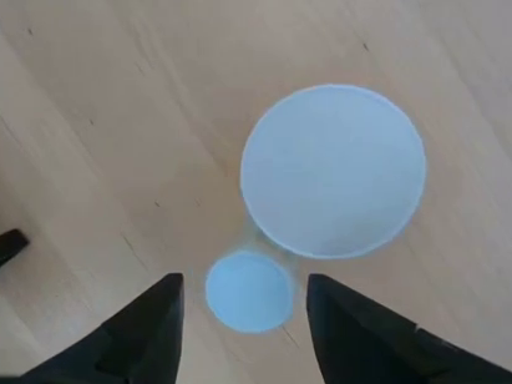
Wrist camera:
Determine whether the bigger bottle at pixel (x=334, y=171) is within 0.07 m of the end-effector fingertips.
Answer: yes
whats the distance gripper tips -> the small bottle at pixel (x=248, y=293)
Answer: 11 mm
